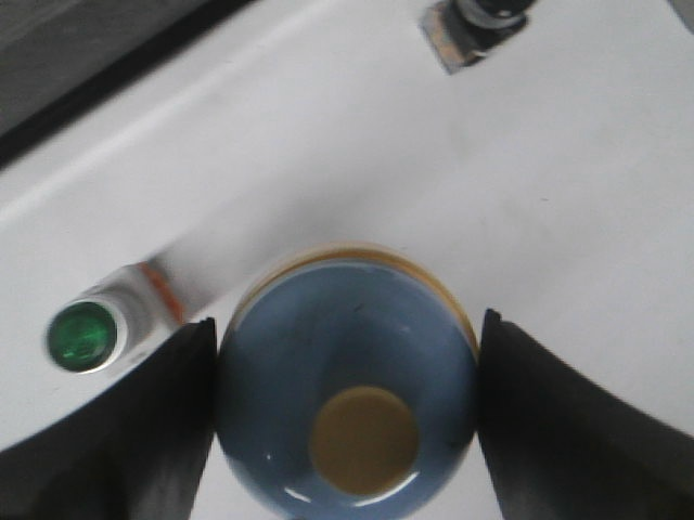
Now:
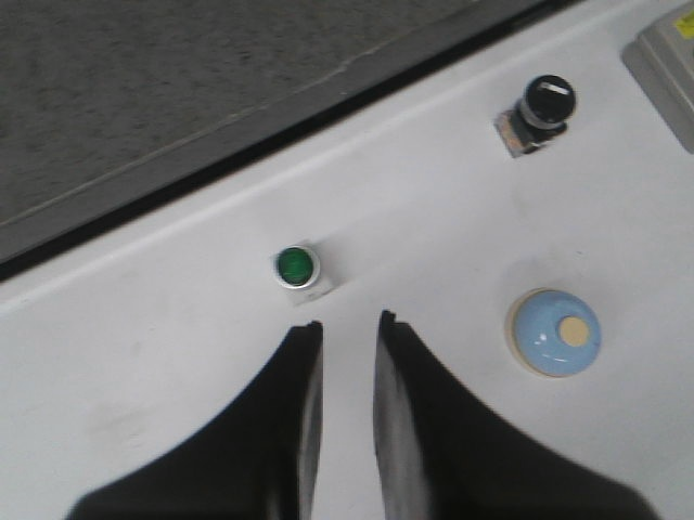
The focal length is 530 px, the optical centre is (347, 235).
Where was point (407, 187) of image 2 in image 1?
[291, 143]
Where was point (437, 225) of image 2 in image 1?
[342, 193]
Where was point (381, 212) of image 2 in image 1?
[258, 186]
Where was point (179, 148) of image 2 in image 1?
out of view
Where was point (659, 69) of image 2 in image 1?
out of view
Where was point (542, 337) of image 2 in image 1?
hidden
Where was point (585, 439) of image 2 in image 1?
hidden
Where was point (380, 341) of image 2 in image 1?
on the gripper
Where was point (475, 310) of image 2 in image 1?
hidden
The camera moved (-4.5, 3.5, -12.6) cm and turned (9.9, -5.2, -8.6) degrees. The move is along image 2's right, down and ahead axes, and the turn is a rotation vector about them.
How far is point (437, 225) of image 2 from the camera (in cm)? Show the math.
Match in image 1: (342, 193)
Lens distortion: small
Corrected for the turn = (342, 193) rotated by (-9.9, 5.2, 8.6) degrees = (390, 288)
Parallax in y = 288 − 225 = 63 px
Pixels from centre = 288 − 235 = 53 px
Depth = (focal length × move down − pixels from centre × move ahead) / parallax = (530 × 3.5 − 53 × (-12.6)) / 63 = (1855 − (-667.8)) / 63 = 2522.8 / 63 = 40.0 cm
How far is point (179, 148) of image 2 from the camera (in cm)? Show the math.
Match in image 1: out of view, so can't triangulate
Depth by eye ≈ 31.8 cm
